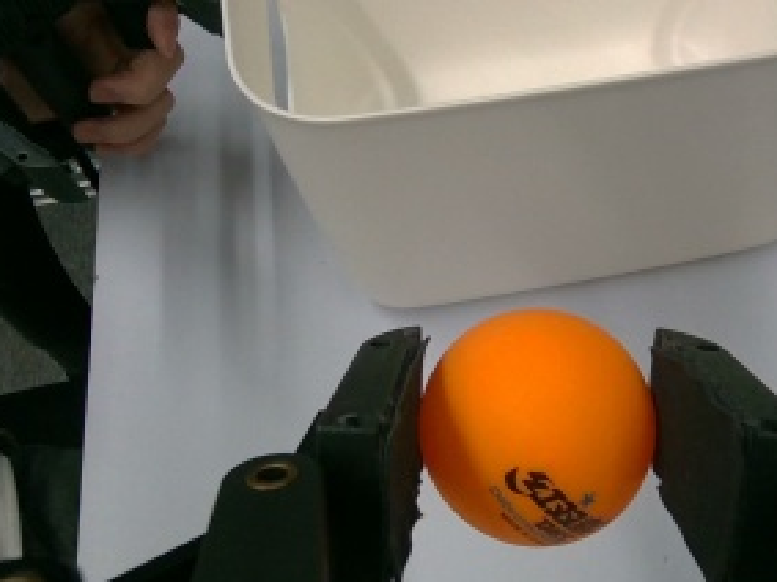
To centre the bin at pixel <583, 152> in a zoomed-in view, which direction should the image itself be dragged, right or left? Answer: left
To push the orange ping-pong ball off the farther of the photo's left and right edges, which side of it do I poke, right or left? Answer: right
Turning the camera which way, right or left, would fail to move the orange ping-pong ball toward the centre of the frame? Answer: left
